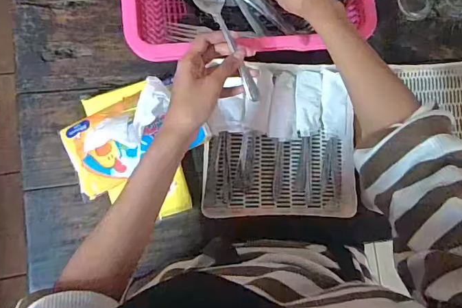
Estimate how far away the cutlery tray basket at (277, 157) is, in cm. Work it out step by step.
Opposite edges: (204, 145), (354, 145)
True size ~ 21.5 cm
Apparent size = 354 - 204 = 150 px
Focal length ~ 410 px
Distance from the camera = focal length * true size / apparent size = 410 * 21.5 / 150 = 58.8 cm
